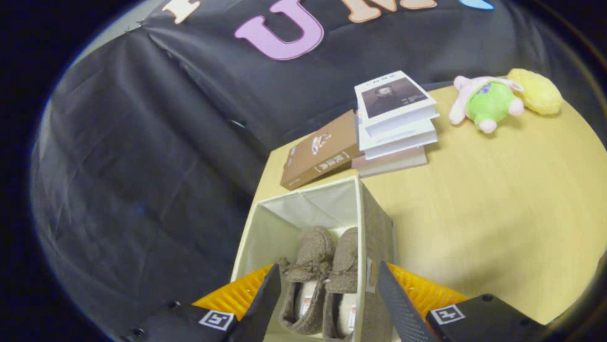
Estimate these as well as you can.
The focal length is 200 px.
Operator: Judging from the image, how far is the storage box located at (375, 232) from the books located at (396, 123) in cm?
Robot: 27.9 centimeters
Operator: i need the depth for the books located at (396, 123)
Use cm.
Robot: 37.8 centimeters
Operator: Quick one: the plush toy located at (489, 104) or the storage box located at (375, 232), which is farther out from the camera?
Robot: the plush toy
Operator: What's the camera depth reading for point (481, 268) in cm?
Robot: 18.0 centimeters
Operator: I'm trying to figure out if point (487, 192) or point (283, 73) is closer to the camera. Which?
Robot: point (487, 192)
